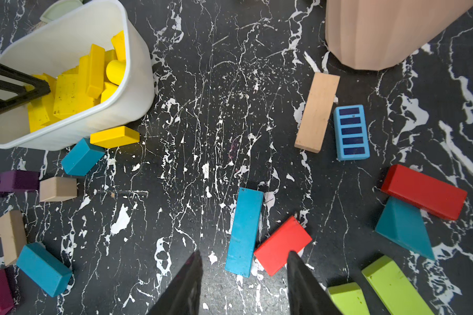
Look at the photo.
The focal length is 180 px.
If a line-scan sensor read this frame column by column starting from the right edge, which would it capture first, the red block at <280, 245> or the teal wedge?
The teal wedge
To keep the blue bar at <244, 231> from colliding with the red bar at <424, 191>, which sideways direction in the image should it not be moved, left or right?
Right
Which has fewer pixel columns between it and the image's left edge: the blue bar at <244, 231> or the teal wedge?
The blue bar
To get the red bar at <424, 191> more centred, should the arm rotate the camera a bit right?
Yes
